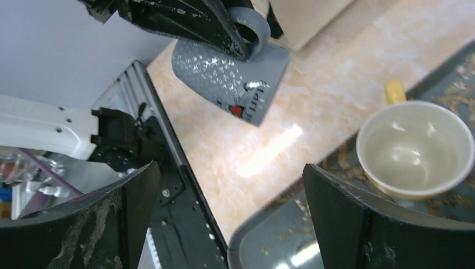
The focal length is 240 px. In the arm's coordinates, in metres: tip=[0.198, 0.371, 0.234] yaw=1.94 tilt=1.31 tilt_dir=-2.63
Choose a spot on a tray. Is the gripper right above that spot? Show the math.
Tray: pixel (273, 243)
Where the gripper would land: (310, 207)
Gap right in the picture ≈ -0.056 m
Gap up in the picture ≈ -0.044 m
Picture right, in the arm's axes = (cos(yaw), sin(yaw)) = (cos(1.94), sin(1.94)) = (-0.361, 0.933)
Picture up, in the arm's axes = (-sin(yaw), cos(yaw)) = (-0.933, -0.361)
Move = gap right * picture right + gap up * picture up = -0.056 * (-0.361, 0.933) + (-0.044) * (-0.933, -0.361) = (0.061, -0.036) m
Goal = tip + move = (0.198, 0.371) + (0.061, -0.036) = (0.259, 0.335) m
Distance to move = sqrt(0.061^2 + (-0.036)^2) = 0.071 m
Lined up (within 0.02 m)? 0.071 >= 0.02, so no
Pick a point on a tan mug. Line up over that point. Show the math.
Tan mug: pixel (416, 144)
Where the gripper would land: (310, 207)
Gap right in the picture ≈ 0.130 m
Gap up in the picture ≈ 0.057 m
Picture right, in the arm's axes = (cos(yaw), sin(yaw)) = (cos(1.94), sin(1.94)) = (-0.361, 0.933)
Picture up, in the arm's axes = (-sin(yaw), cos(yaw)) = (-0.933, -0.361)
Move = gap right * picture right + gap up * picture up = 0.130 * (-0.361, 0.933) + 0.057 * (-0.933, -0.361) = (-0.100, 0.101) m
Goal = tip + move = (0.198, 0.371) + (-0.100, 0.101) = (0.098, 0.472) m
Distance to move = sqrt((-0.100)^2 + 0.101^2) = 0.142 m
Lined up to begin with (within 0.02 m)? 0.142 >= 0.02, so no
